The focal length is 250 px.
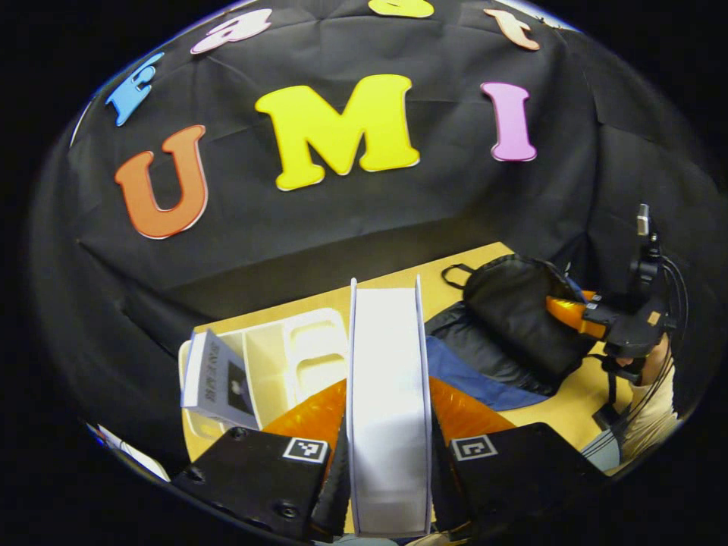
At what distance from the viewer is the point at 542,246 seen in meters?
0.739

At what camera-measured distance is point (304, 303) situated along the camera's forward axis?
2.179 ft

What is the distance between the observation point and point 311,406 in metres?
0.097

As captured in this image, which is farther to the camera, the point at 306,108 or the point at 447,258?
the point at 447,258

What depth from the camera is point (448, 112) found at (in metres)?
0.429

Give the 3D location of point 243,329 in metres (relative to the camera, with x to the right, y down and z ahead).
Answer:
(-0.222, 0.114, 0.389)

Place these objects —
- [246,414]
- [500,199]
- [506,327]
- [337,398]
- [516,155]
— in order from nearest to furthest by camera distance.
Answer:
[337,398] < [246,414] < [506,327] < [516,155] < [500,199]

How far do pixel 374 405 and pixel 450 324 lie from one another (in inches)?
17.02

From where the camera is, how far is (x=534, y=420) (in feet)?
0.919

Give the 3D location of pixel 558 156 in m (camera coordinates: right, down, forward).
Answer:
(0.603, -0.434, 0.487)

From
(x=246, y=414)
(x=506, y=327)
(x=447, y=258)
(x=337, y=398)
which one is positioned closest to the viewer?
(x=337, y=398)

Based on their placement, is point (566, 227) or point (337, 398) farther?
point (566, 227)

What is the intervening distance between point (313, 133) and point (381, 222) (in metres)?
0.299

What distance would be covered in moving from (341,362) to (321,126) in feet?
1.690

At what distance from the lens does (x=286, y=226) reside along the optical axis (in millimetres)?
542

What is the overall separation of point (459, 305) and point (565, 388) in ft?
1.107

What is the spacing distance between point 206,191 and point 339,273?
0.428 metres

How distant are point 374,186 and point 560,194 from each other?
0.660 metres

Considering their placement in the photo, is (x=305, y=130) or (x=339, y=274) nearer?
(x=305, y=130)

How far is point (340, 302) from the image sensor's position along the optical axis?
2.128 feet

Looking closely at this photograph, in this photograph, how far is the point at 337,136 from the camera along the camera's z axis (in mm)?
439

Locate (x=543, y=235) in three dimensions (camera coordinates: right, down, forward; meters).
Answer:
(0.660, -0.164, 0.702)

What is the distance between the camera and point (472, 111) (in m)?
0.415
